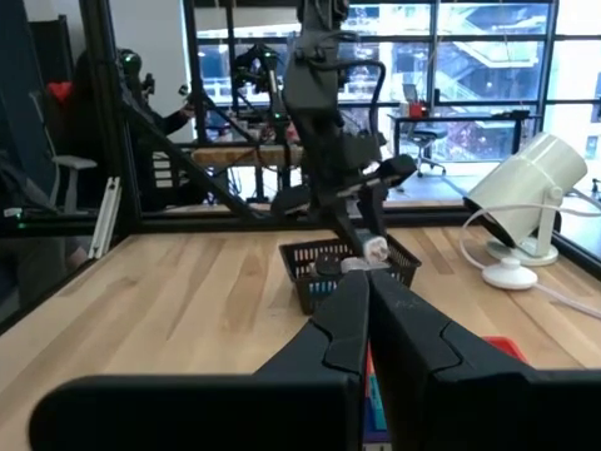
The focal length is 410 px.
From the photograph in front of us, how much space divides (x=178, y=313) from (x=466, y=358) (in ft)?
1.557

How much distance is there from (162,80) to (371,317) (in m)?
3.411

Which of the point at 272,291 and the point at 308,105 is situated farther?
the point at 272,291

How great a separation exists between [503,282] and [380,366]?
1.573 feet

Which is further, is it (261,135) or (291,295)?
(261,135)

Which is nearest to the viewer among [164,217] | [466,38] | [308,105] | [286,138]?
[308,105]

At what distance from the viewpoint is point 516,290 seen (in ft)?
1.644

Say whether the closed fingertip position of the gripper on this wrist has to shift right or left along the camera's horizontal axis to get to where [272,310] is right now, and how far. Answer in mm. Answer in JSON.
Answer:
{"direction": "left", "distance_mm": 52}

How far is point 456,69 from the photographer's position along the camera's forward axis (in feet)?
13.012

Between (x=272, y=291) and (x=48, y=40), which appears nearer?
(x=272, y=291)

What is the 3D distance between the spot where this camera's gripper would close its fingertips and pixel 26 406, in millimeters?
382

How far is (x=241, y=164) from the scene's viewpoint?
1723 millimetres

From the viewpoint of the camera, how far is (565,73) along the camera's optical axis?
3804 mm

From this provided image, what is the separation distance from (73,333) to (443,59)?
426.0 cm

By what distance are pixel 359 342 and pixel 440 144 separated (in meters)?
4.409

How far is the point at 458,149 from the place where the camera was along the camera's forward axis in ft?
13.569

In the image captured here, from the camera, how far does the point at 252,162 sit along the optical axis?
1706 mm

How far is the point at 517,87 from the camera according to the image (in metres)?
3.940

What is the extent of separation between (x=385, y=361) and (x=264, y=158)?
163.1 centimetres

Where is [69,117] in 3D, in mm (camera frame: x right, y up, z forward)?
(-1135, 535, 2097)

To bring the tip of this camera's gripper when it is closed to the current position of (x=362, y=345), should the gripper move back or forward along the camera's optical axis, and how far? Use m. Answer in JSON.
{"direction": "back", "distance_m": 0.042}

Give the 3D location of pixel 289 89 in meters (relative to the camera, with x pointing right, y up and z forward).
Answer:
(-0.010, 0.141, 0.425)

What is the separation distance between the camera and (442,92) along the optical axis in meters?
4.033

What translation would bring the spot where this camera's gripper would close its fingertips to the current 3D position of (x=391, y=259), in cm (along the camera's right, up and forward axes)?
(9.9, -2.7, 41.6)

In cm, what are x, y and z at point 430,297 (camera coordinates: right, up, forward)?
(16.2, -9.0, 49.8)

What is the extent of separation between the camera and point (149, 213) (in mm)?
806

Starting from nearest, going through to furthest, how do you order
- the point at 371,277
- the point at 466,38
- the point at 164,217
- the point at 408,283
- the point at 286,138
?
1. the point at 371,277
2. the point at 408,283
3. the point at 164,217
4. the point at 286,138
5. the point at 466,38
